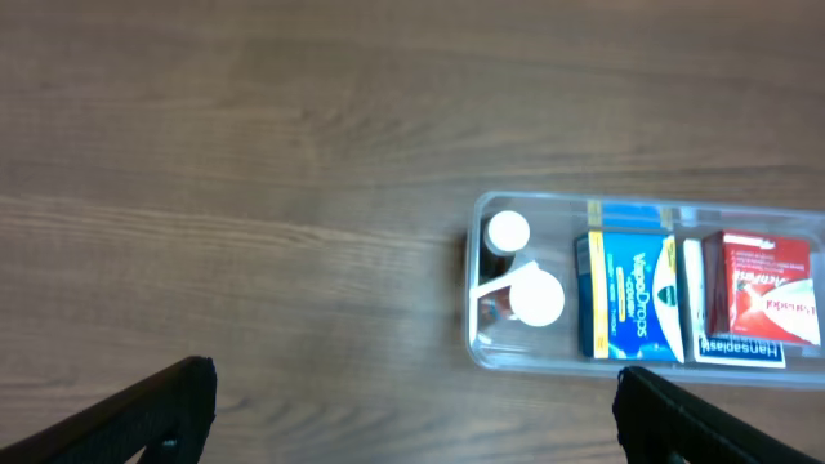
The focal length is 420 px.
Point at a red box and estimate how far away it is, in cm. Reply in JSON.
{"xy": [757, 264], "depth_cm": 34.2}
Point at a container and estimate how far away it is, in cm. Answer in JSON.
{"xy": [511, 346], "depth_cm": 38.8}
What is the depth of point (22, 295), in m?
0.376
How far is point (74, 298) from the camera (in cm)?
37.8
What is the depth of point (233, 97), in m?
0.430
